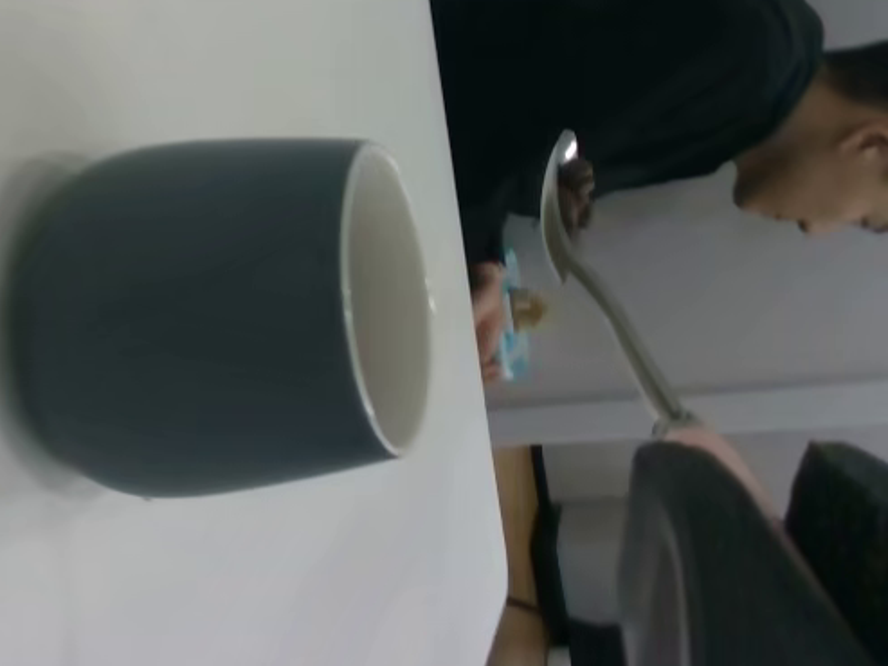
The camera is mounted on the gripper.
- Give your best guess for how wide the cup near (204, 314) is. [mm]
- approx. 110 mm
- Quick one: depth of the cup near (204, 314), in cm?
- approx. 24.1 cm
